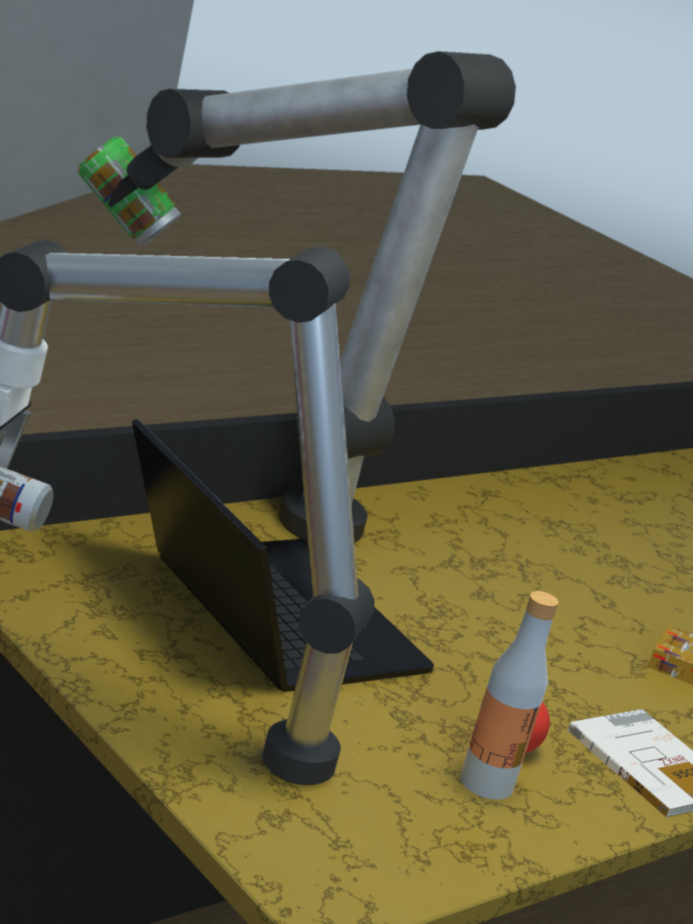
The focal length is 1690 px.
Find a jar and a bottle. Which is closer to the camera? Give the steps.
Jar: at (135, 207), depth ≈ 248.0 cm
Bottle: at (511, 706), depth ≈ 176.2 cm
Comparison: 176.2 < 248.0
Answer: bottle
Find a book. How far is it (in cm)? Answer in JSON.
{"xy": [642, 757], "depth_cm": 193.6}
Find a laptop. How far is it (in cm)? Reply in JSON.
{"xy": [244, 578], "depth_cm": 187.0}
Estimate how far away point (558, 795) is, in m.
1.844
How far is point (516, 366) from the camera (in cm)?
555.4
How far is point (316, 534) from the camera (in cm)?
166.5
